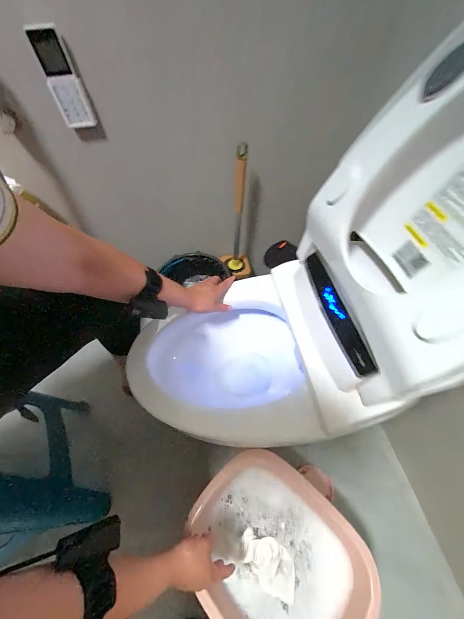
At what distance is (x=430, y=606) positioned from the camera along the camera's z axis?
576 mm

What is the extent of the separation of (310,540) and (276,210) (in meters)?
0.840

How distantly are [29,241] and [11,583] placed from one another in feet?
1.260

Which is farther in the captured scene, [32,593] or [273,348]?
[273,348]

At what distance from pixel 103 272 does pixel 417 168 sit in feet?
1.783

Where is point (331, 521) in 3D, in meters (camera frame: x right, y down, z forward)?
(0.207, 0.439, 0.528)

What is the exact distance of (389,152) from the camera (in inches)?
15.36

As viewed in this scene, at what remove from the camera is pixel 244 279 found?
0.694 metres

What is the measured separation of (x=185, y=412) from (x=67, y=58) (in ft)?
2.329

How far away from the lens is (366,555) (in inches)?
18.99

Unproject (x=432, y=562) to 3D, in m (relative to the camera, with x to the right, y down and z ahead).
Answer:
(0.472, 0.596, 0.600)

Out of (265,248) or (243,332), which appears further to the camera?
(265,248)

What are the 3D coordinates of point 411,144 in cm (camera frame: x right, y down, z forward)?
(26.3, -24.2, 37.3)

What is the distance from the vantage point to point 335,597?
1.632 feet

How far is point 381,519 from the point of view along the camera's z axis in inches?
26.58

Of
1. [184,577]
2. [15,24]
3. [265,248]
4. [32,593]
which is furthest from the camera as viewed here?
[265,248]

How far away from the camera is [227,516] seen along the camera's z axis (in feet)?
1.931

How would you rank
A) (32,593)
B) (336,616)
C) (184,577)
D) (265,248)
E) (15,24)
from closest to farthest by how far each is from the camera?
1. (32,593)
2. (184,577)
3. (15,24)
4. (336,616)
5. (265,248)

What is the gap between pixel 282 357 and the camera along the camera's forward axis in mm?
704

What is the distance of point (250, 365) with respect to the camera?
71.7 centimetres

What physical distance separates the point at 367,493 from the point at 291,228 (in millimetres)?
807

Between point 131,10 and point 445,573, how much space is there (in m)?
1.183

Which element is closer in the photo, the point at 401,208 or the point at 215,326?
the point at 401,208
